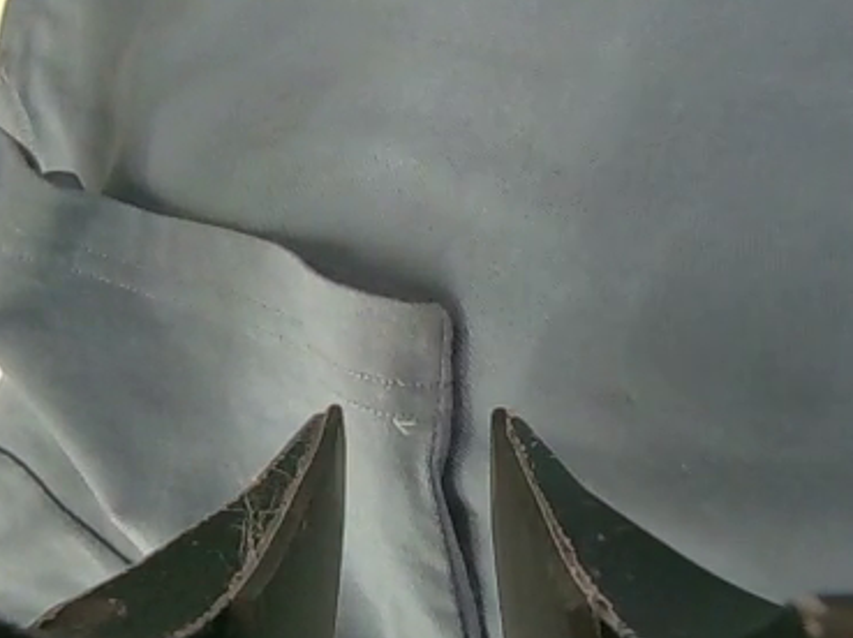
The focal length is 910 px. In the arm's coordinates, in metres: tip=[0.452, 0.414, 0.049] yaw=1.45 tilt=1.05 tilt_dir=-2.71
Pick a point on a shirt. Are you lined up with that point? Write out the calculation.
Shirt: pixel (618, 31)
Going straight down, the gripper lands at: (524, 414)
Gap right in the image: about 0.022 m
Gap up in the image: about 0.066 m
Image right, in the arm's axes = (cos(yaw), sin(yaw)) = (cos(1.45), sin(1.45)) = (0.121, 0.993)
Image up, in the arm's axes = (-sin(yaw), cos(yaw)) = (-0.993, 0.121)
Move = gap right * image right + gap up * image up = 0.022 * (0.121, 0.993) + 0.066 * (-0.993, 0.121) = (-0.063, 0.030) m
Target = tip + move = (0.452, 0.414) + (-0.063, 0.030) = (0.389, 0.444) m
Length of the move = sqrt((-0.063)^2 + 0.030^2) = 0.070 m
Lined up (within 0.02 m)? 0.070 >= 0.02, so no
